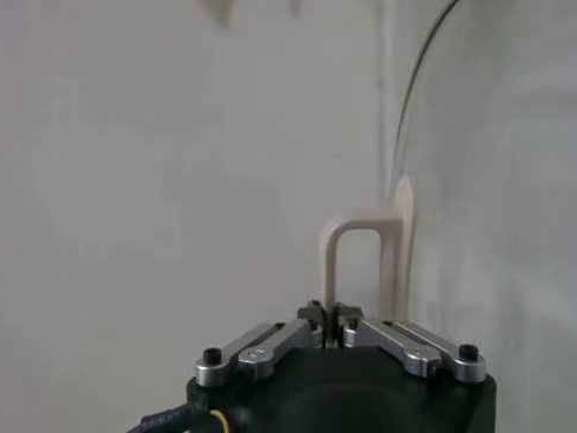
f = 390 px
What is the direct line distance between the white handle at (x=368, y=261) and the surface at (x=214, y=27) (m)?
about 0.43 m
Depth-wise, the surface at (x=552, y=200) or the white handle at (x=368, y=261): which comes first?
the surface at (x=552, y=200)
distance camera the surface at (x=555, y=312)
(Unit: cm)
about 19 cm
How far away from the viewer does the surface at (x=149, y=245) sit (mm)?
about 633 mm
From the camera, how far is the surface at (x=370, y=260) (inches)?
about 25 in
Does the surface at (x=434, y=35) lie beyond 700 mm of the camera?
no
